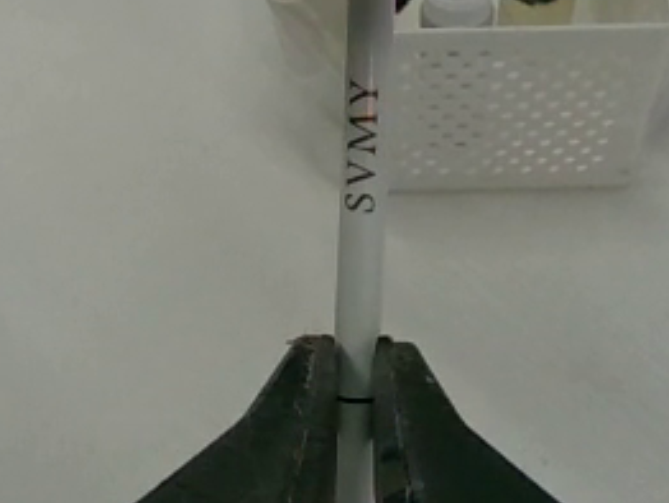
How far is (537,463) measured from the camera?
0.380m

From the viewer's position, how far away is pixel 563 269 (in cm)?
42.6

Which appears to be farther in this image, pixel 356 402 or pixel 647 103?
pixel 647 103

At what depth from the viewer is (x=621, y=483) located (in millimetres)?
374

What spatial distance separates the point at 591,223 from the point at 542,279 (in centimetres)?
3.7

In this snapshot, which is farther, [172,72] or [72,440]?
[172,72]

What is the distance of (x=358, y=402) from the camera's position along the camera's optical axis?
0.468 ft

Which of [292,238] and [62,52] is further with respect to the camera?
[62,52]

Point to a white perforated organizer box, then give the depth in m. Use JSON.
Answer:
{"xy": [529, 88], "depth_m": 0.393}

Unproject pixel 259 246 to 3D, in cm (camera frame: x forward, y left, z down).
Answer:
(44.1, 3.3, -0.2)

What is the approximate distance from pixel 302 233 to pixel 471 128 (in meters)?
0.087

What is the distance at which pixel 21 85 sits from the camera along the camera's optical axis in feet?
1.645

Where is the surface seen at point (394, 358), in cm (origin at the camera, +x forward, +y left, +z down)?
(13.3, -0.8, 1.4)

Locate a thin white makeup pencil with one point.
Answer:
(363, 174)

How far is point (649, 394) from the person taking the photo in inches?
15.46

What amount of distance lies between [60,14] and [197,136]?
0.389ft

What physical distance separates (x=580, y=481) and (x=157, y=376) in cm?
17.0

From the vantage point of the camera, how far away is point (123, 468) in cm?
38.7

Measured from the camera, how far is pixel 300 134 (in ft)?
1.560
